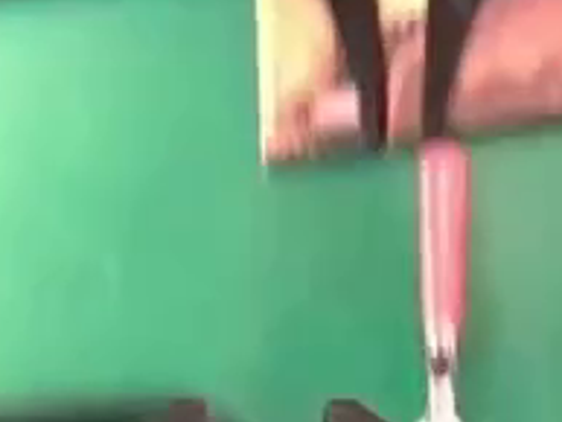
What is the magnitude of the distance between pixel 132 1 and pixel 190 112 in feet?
0.353

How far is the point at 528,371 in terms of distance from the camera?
343 mm

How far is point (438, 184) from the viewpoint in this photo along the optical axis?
0.405 meters

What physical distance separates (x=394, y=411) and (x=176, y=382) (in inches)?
3.34

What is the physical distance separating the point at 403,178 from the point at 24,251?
0.565ft

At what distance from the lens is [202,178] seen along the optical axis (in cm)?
43.4

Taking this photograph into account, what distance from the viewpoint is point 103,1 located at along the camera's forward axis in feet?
1.776

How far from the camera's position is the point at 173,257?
40.6 centimetres

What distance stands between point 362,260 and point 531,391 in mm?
85

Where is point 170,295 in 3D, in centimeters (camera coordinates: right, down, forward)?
(-4.7, 3.6, 39.3)

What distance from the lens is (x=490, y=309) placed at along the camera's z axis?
1.188ft

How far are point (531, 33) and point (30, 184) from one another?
24.5 centimetres

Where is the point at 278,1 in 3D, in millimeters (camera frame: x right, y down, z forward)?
(-3, -108, 499)

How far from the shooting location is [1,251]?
427mm

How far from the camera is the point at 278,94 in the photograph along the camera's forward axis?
1.490ft

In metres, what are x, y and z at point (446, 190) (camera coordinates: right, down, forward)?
(0.067, -0.008, 0.402)

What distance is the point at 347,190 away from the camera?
41.4 centimetres
